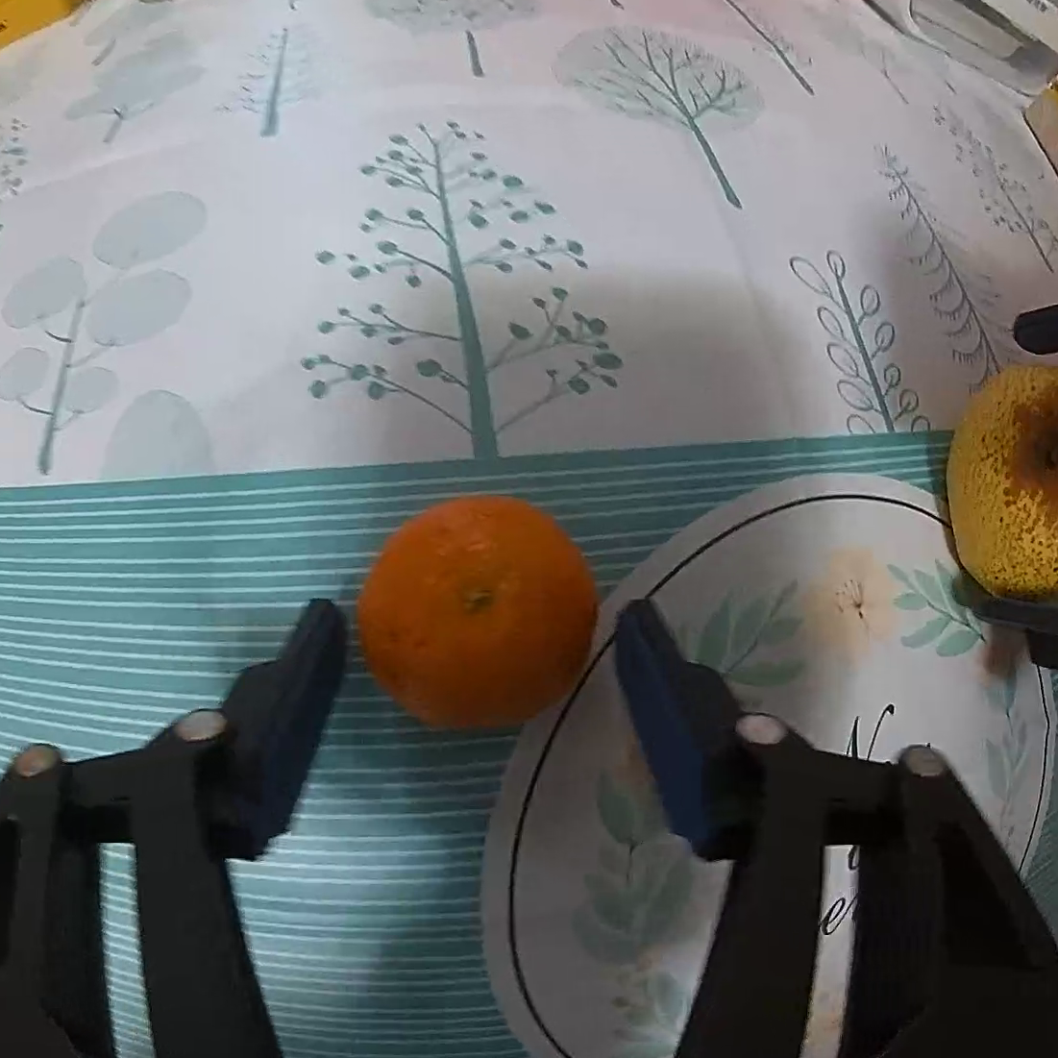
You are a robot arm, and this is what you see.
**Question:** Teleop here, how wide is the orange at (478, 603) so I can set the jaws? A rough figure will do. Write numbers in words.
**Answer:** four centimetres

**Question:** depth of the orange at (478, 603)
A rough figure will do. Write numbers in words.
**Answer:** ten centimetres

